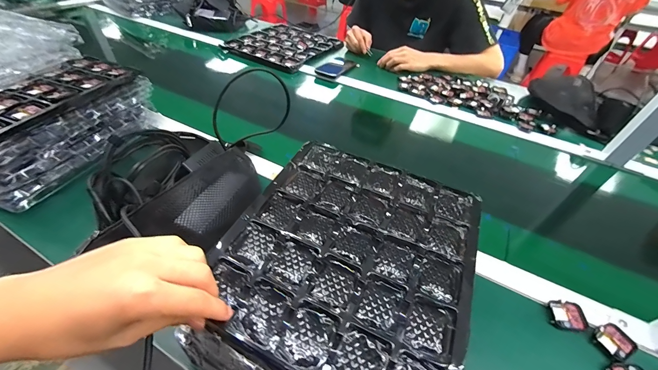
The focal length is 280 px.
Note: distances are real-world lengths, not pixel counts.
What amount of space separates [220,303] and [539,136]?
0.80m

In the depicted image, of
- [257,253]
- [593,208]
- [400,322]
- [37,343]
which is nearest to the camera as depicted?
[37,343]

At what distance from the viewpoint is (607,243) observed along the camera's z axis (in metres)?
1.18

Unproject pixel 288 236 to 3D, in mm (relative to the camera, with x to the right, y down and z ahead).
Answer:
(-47, 60, 324)

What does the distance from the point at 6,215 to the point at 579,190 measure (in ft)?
3.87

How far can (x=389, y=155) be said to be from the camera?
4.209ft

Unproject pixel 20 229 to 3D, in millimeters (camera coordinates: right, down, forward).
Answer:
(-513, 73, 466)

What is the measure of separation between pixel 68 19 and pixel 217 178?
129.7cm

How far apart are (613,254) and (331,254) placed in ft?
4.76

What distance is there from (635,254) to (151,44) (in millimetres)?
2083

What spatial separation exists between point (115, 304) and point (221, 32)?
44.42 inches

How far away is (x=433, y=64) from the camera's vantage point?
2.990ft

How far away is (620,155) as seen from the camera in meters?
0.62

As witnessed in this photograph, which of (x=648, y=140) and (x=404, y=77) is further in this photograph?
(x=404, y=77)

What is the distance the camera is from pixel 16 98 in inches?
17.84

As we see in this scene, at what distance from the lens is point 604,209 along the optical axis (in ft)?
3.96

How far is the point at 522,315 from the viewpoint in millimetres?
395

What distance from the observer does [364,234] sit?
34.3 cm

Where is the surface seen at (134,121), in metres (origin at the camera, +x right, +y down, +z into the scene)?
(-0.395, -0.128, 0.568)

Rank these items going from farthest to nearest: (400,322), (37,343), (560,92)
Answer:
(560,92) > (400,322) > (37,343)

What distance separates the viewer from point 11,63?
49.2 cm

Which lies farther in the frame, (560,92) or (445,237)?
(560,92)

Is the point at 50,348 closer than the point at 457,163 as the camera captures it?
Yes
